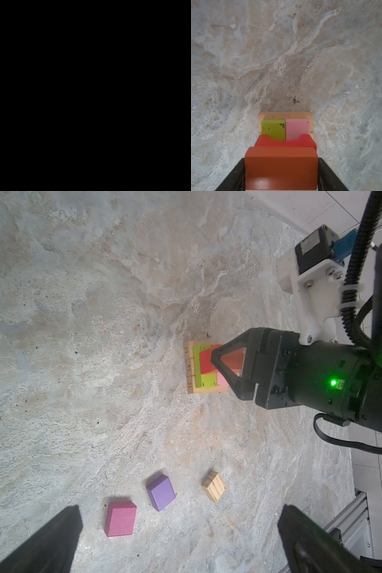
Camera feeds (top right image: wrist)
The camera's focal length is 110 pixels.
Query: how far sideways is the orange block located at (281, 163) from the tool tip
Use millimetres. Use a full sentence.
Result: The lateral offset of the orange block located at (281, 163) from the gripper fingertips is 1 millimetre right.
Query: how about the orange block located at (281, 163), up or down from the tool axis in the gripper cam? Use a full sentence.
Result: In image space, the end effector points at the orange block located at (281, 163) after moving up.
